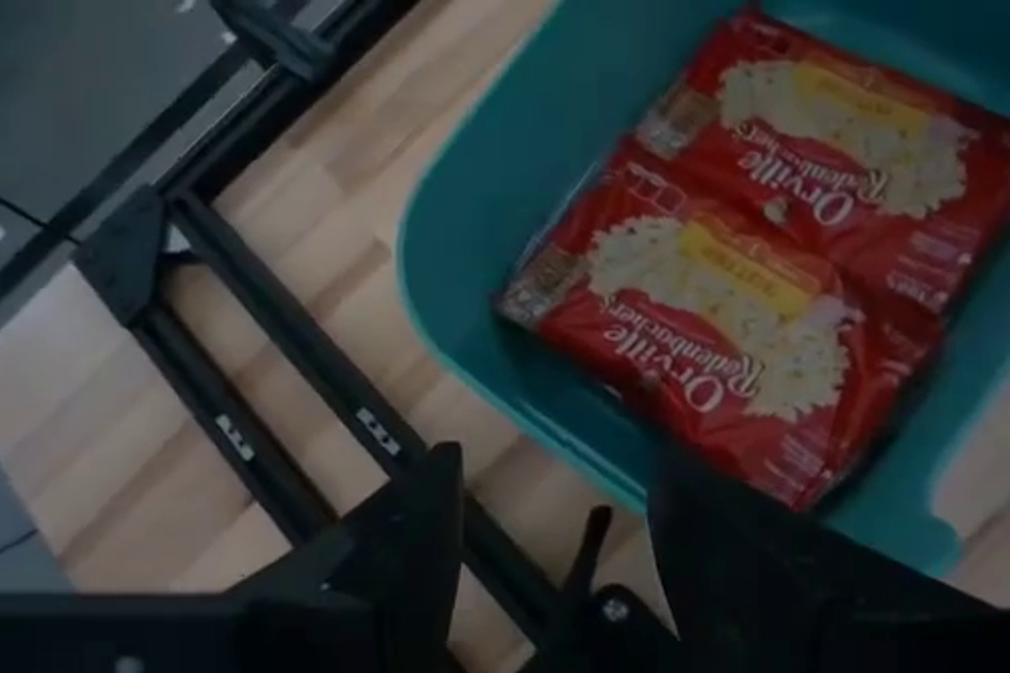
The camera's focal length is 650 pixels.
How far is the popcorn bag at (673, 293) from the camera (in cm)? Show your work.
Physical size ~ 15.1 cm
Endpoints: (560, 220), (879, 427)
Apparent size = sqrt((879 - 560)**2 + (427 - 220)**2) = 380 px
Depth = focal length * physical size / apparent size = 650 * 15.1 / 380 = 25.8 cm
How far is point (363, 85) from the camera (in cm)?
36.7
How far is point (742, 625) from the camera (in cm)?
7.5
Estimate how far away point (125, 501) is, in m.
0.333
